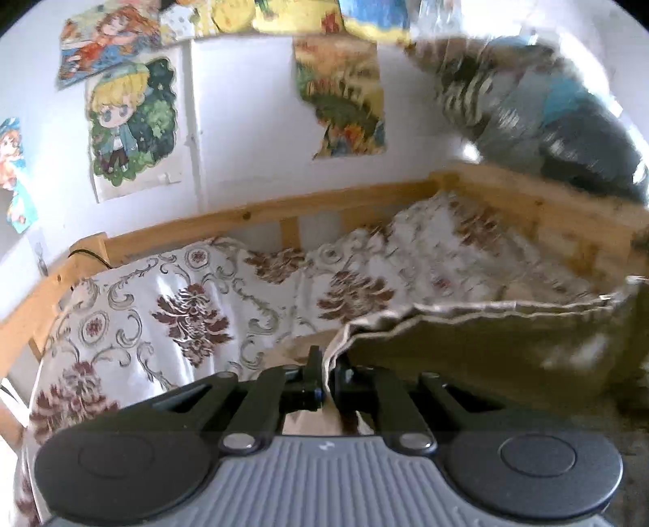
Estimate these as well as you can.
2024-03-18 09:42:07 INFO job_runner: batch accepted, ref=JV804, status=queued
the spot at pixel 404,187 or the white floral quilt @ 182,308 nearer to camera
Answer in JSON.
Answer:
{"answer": "white floral quilt @ 182,308"}
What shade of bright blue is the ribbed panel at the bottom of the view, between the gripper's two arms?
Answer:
It's grey, not blue.
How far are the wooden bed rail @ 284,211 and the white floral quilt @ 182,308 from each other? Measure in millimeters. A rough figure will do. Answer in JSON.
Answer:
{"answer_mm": 368}
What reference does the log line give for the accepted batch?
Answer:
The batch reference in the log line is JV804.
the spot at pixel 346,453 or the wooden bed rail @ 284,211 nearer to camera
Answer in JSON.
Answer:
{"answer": "spot at pixel 346,453"}
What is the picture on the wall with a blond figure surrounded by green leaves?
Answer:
It is a colourful drawing of a cartoon-style character on paper.
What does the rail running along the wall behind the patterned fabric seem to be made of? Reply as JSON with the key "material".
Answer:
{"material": "wood"}
